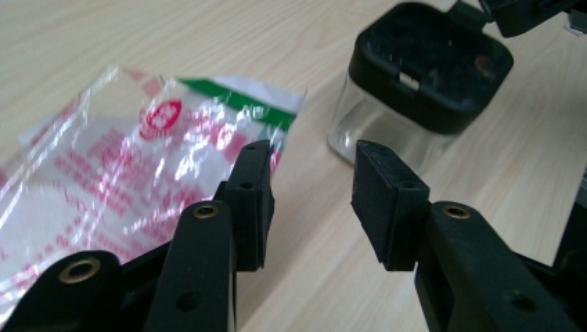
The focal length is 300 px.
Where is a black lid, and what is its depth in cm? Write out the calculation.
Location: (428, 65)
Edges: (377, 20), (490, 97)
Apparent size = sqrt((490 - 377)^2 + (97 - 20)^2) = 137 px
Actual size ≈ 7.1 cm
Depth = focal length * actual size / apparent size = 300 * 7.1 / 137 = 15.5 cm
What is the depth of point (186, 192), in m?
0.15
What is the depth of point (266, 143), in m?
0.11
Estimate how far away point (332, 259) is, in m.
0.18
